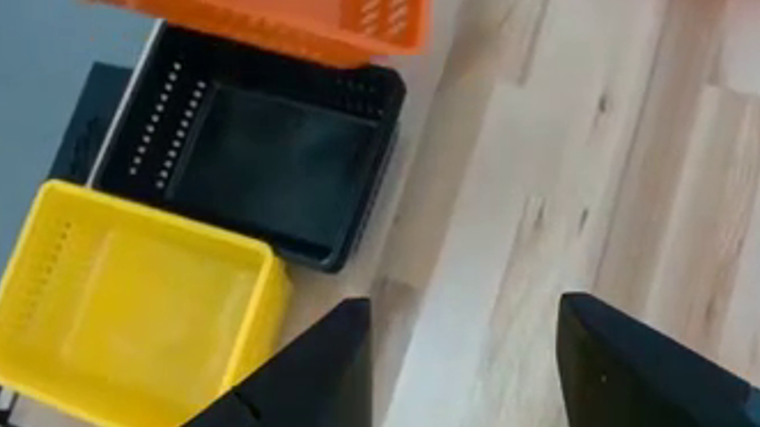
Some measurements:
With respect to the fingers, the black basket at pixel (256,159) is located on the left.
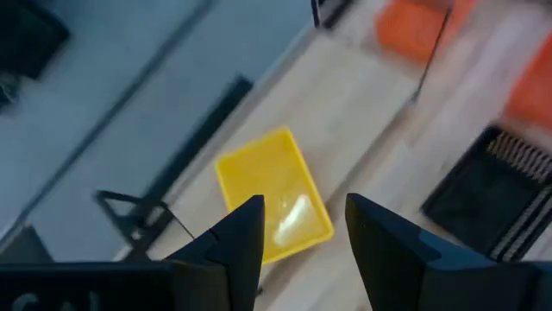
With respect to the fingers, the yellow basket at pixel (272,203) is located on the left.
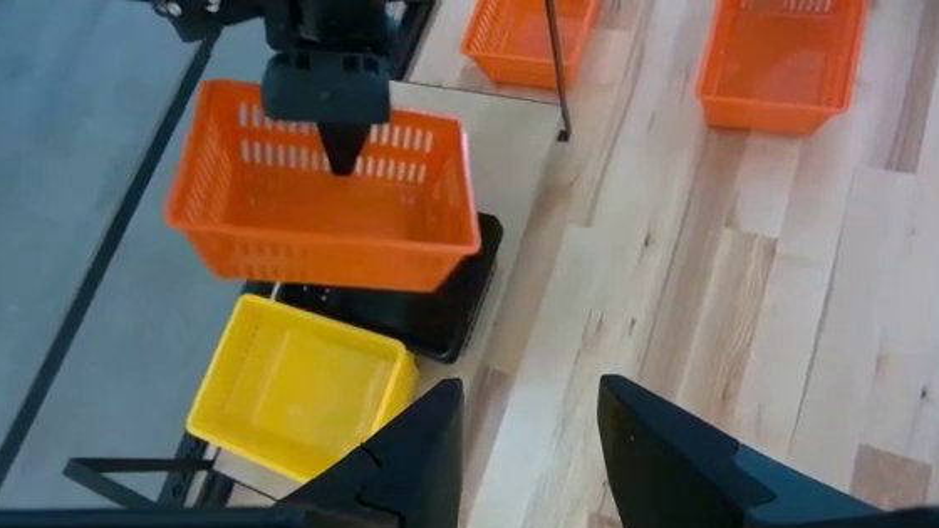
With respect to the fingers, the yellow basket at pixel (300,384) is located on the left.
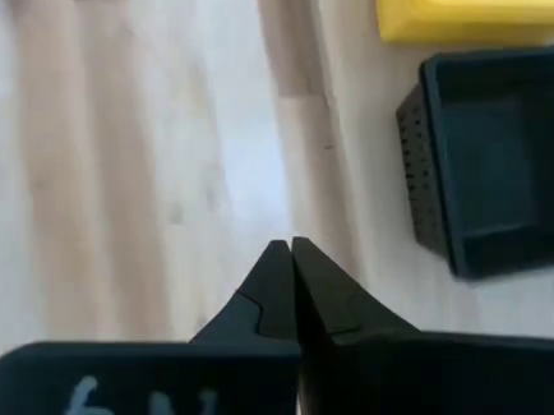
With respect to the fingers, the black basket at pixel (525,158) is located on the right.
